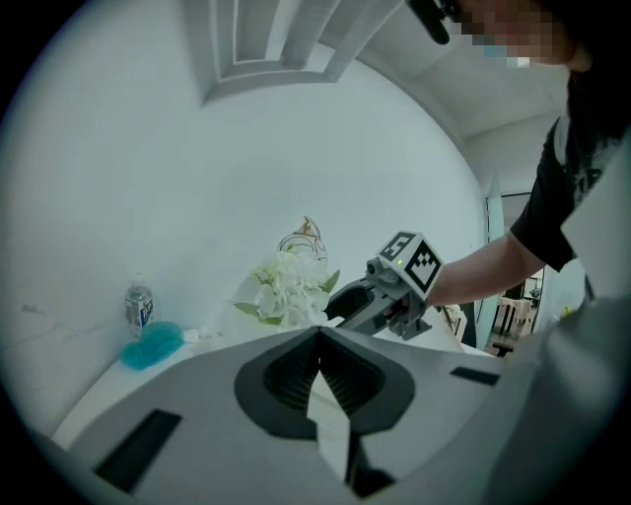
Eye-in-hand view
The estimated depth of the surface at (380, 280) from the camera is 21.4cm.
Depth comparison of the surface at (205, 280) and the surface at (321, 126): the farther is the surface at (321, 126).
The image puts the surface at (288, 136) at a depth of 46.2cm.
The surface at (339, 119) has a depth from the camera of 53.5cm.
From the viewpoint, the surface at (201, 289) is farther than the surface at (388, 323) by approximately 17.3cm.
